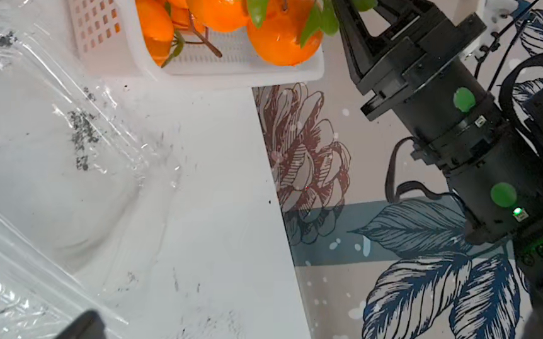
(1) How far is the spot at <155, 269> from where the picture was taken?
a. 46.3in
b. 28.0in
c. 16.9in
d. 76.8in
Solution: c.
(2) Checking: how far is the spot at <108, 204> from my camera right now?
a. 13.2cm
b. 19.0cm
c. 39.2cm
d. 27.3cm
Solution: c.
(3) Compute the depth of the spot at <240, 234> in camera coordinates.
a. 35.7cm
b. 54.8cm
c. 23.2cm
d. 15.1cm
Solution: b.
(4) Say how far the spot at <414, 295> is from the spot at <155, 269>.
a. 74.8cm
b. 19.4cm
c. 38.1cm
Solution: c.
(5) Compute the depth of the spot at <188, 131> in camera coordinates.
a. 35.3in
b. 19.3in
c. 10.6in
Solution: b.
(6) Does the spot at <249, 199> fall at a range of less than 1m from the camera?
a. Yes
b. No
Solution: a.
